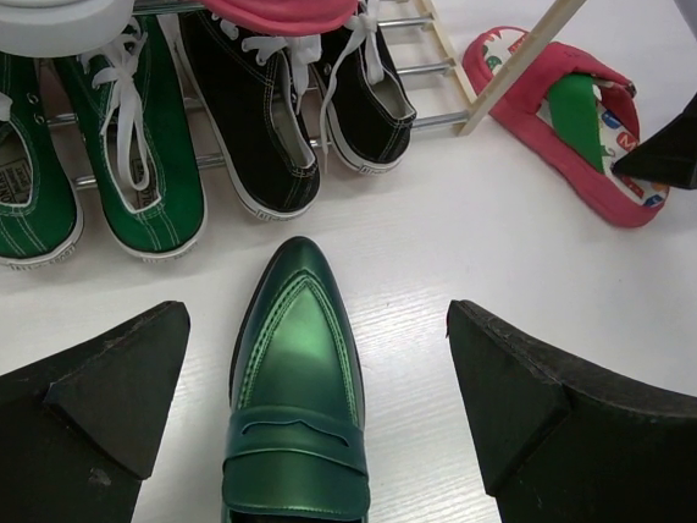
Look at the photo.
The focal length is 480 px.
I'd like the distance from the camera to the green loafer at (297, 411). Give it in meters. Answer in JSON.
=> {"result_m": 0.293}
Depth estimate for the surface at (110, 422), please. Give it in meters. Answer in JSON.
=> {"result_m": 0.098}
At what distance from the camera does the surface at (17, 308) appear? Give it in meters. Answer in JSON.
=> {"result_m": 0.333}
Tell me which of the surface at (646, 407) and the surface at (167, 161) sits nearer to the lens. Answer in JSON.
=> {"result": "surface at (646, 407)"}
